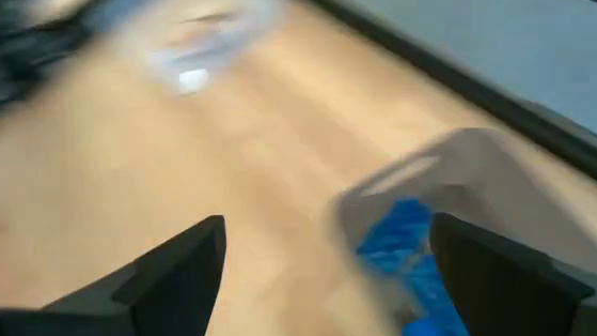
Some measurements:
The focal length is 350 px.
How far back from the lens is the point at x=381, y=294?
It's roughly 28.7 cm from the lens.
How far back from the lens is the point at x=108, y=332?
It's roughly 5.3 cm from the lens.
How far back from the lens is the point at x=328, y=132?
It's roughly 36.3 cm from the lens.
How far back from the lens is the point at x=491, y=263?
It's roughly 7.8 cm from the lens.
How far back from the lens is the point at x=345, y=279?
It's roughly 29.8 cm from the lens.
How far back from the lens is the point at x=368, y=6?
It's roughly 42.3 cm from the lens.
